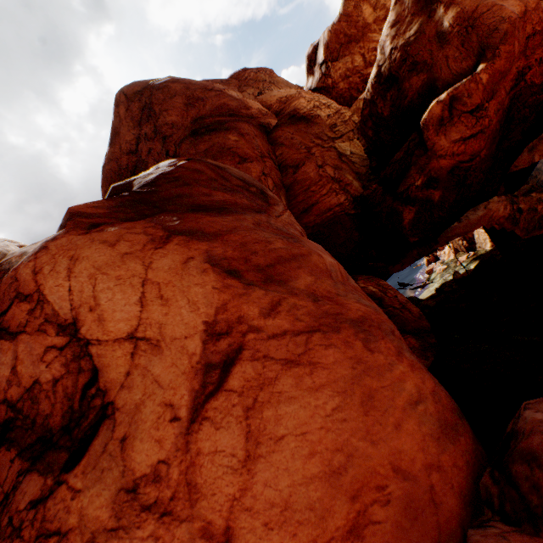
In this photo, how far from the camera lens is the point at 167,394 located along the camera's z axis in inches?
248

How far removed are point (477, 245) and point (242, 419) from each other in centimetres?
5044

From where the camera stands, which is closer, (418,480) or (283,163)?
(418,480)

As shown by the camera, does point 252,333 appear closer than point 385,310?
Yes

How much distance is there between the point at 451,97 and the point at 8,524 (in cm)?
2146

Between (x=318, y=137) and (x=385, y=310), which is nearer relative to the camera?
(x=385, y=310)

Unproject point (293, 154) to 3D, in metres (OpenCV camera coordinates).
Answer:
(1.74, -9.05, 21.06)

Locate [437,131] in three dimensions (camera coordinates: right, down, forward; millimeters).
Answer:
(8653, -7325, 14164)

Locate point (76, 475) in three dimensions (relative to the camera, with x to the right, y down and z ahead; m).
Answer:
(-4.04, 4.23, 5.63)

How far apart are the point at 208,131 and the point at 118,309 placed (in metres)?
16.9

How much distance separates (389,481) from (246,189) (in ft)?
37.7

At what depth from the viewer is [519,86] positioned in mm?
14680

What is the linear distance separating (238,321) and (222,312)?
495 mm

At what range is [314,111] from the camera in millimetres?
23453

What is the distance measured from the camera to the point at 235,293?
293 inches

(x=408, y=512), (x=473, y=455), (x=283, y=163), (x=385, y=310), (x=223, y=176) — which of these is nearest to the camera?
(x=408, y=512)

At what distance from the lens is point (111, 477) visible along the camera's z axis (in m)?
5.44

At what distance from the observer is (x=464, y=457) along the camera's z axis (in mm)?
6836

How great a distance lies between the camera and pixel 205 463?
5.44 meters

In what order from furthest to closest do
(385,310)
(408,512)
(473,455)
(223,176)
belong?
(385,310) > (223,176) > (473,455) > (408,512)

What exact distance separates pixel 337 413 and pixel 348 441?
1.90 ft

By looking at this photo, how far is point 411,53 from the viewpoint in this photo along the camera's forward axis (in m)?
15.4

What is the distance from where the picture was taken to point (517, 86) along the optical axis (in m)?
14.6
